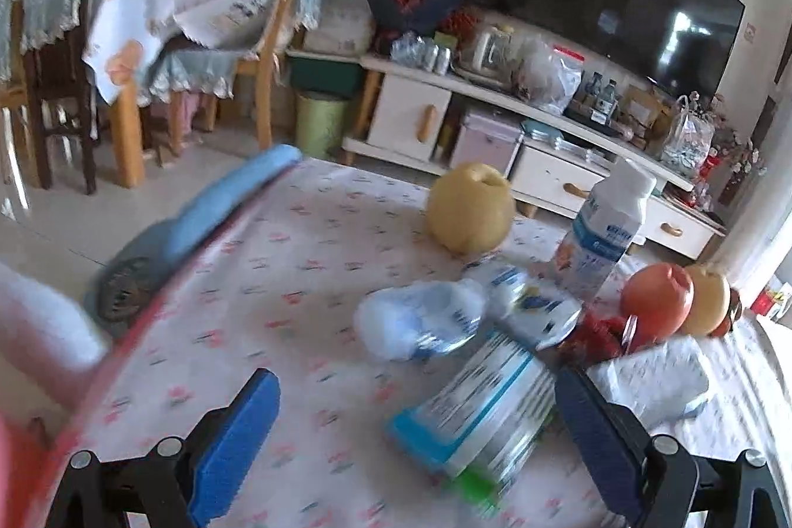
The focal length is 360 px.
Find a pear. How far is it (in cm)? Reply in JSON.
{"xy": [469, 208], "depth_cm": 28.6}
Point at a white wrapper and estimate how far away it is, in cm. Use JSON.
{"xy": [652, 381], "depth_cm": 19.4}
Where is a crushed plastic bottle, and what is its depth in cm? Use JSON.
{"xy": [422, 319], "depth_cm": 22.2}
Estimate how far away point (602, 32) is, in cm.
108.8
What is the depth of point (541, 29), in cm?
114.2
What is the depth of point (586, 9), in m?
1.041
